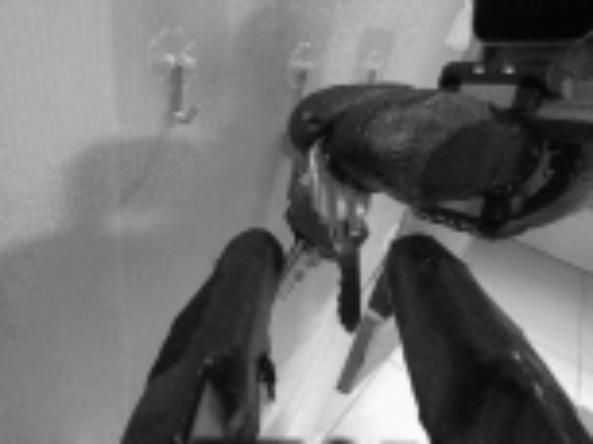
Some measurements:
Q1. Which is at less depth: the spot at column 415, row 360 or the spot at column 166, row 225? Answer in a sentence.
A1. In the comparison between the spot at column 415, row 360 and the spot at column 166, row 225, the closer to the camera is the spot at column 415, row 360.

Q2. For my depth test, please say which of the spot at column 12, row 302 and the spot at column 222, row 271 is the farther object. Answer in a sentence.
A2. Of the two, the spot at column 12, row 302 and the spot at column 222, row 271, the farther is the spot at column 12, row 302.

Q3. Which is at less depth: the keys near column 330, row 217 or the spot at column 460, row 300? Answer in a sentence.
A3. Checking the keys near column 330, row 217 against the spot at column 460, row 300, the one with less depth is the spot at column 460, row 300.

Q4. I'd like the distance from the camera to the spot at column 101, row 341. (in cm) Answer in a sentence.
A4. The spot at column 101, row 341 has a depth from the camera of 19.0cm.

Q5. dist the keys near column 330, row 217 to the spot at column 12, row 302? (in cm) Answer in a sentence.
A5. A string stretched from the keys near column 330, row 217 to the spot at column 12, row 302 would measure 13.3cm.

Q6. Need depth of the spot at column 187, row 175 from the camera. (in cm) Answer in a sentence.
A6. The spot at column 187, row 175 has a depth from the camera of 18.7cm.

